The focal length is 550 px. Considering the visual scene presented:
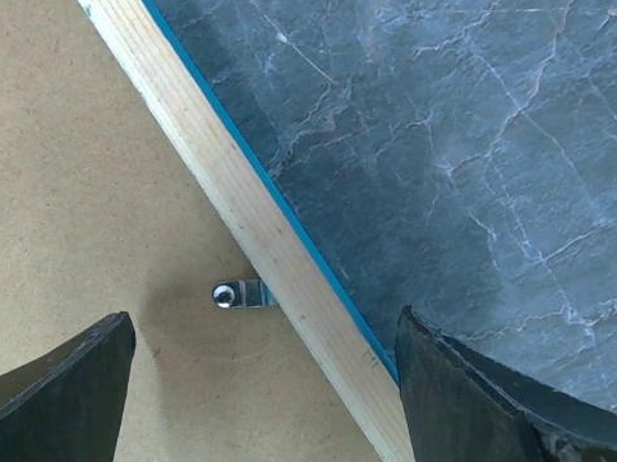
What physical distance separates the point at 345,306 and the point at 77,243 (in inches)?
3.24

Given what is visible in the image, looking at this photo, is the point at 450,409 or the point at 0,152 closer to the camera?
the point at 450,409

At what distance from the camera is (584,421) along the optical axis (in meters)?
0.08

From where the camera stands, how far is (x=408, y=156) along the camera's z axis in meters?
0.16

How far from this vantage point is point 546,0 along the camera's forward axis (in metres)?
0.15

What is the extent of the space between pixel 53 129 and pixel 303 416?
0.371 ft

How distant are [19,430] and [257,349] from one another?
0.292ft

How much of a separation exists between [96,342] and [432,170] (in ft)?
0.33

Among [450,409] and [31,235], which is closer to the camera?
[450,409]

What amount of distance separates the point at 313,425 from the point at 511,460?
92 mm

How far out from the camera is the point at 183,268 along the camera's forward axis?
0.526ft

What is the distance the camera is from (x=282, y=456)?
163mm

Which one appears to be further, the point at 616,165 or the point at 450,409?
the point at 616,165

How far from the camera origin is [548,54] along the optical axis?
15.6 cm

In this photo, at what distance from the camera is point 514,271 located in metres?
0.16

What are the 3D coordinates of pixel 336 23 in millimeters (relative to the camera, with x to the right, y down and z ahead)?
(8, -58, 160)

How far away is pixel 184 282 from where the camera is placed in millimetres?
160

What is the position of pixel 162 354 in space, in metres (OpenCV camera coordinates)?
(-0.044, 0.037, 0.162)

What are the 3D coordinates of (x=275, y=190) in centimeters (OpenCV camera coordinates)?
(-0.9, -1.1, 14.8)

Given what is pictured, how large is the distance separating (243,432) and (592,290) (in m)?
0.11

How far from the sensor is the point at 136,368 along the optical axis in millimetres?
163
